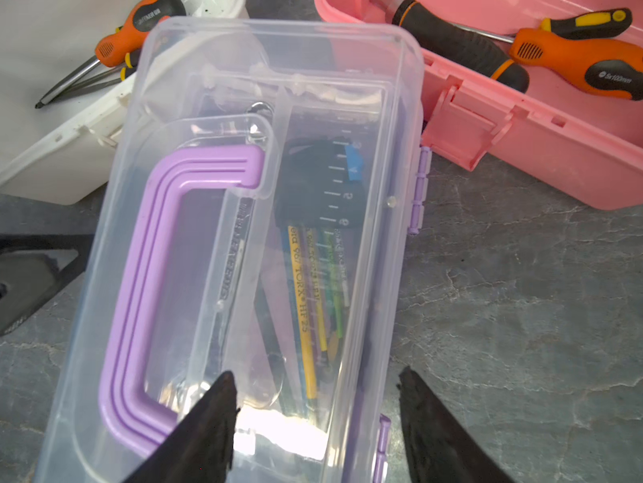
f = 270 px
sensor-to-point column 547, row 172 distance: 20.4 cm.
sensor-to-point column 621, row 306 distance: 20.6 cm.
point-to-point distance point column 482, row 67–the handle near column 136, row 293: 26.2 cm.
